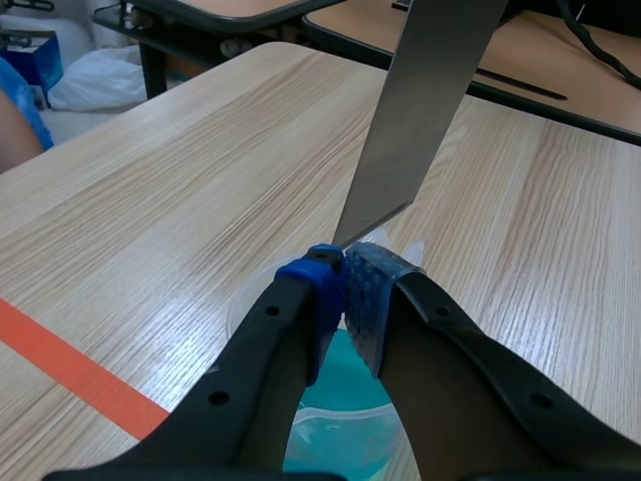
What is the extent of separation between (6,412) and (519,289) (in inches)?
13.45

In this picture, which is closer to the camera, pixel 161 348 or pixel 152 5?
pixel 161 348

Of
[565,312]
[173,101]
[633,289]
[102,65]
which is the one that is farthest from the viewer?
[102,65]

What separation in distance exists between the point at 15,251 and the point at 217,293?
155 millimetres

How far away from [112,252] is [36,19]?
80.55 inches

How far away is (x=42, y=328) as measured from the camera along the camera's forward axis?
0.273 meters

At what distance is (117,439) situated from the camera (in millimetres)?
230

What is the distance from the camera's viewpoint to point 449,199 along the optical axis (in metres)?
0.415

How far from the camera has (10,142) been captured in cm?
53.8

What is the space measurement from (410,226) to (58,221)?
11.22 inches

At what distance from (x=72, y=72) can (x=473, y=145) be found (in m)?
1.786

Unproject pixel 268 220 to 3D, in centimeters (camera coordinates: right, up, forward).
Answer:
(-4.3, 1.6, 36.8)

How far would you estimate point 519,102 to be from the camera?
1.973 feet

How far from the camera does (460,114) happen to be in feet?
1.775

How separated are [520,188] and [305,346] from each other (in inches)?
15.79

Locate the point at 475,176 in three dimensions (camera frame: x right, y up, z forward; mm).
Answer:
(154, 64, 447)

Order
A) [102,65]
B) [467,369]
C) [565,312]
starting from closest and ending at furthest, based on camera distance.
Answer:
[467,369] → [565,312] → [102,65]

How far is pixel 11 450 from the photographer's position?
221mm

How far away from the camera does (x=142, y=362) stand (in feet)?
0.868

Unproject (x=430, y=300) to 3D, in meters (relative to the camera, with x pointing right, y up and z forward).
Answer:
(0.022, -0.012, 0.092)

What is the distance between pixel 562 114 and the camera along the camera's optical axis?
579mm

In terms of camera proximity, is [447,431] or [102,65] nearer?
[447,431]

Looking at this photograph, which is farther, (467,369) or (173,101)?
(173,101)
